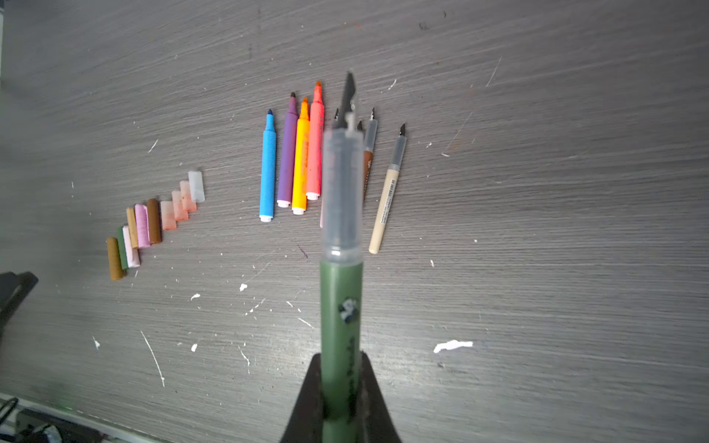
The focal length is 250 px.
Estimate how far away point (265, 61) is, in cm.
30.8
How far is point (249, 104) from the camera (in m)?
0.311
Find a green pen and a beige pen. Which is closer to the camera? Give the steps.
Green pen: at (343, 283), depth ≈ 6.2 cm
Beige pen: at (392, 172), depth ≈ 24.6 cm
Compare the depths: 6.2 < 24.6
Closer: green pen
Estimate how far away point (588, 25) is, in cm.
20.9
